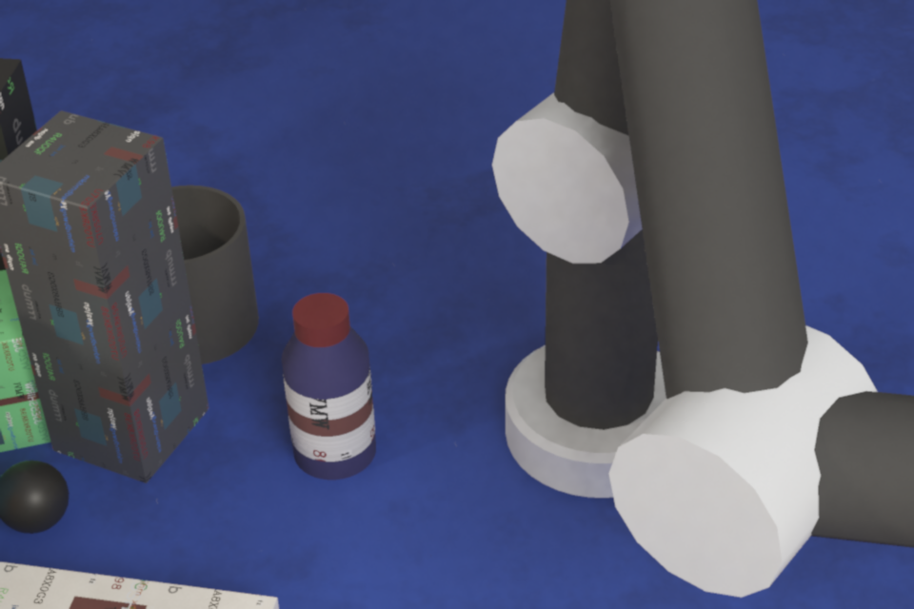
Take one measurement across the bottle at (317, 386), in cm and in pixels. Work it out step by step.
Actual span: about 4.6 cm
Edges: (286, 389), (370, 382)
Span in the image = sqrt((370 - 286)^2 + (389 - 382)^2) = 84 px
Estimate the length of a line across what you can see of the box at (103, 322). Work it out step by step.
Actual span: about 21.0 cm
Edges: (68, 112), (130, 477)
Span in the image = sqrt((130 - 68)^2 + (477 - 112)^2) = 370 px
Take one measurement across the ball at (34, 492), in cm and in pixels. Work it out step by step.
Actual span: about 3.9 cm
Edges: (34, 461), (34, 533)
Span in the image = 533 - 461 = 72 px
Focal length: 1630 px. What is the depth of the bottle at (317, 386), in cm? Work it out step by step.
Distance = focal length * actual span / span in the image = 1630 * 4.6 / 84 = 89.3 cm
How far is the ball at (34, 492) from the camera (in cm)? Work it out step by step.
Distance = focal length * actual span / span in the image = 1630 * 3.9 / 72 = 88.3 cm
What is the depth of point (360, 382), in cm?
88.4
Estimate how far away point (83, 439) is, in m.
0.92
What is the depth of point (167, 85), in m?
1.24
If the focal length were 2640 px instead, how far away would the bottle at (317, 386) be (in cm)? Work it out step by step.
Distance = focal length * actual span / span in the image = 2640 * 4.6 / 84 = 144.6 cm
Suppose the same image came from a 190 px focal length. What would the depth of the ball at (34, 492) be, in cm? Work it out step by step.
Distance = focal length * actual span / span in the image = 190 * 3.9 / 72 = 10.3 cm
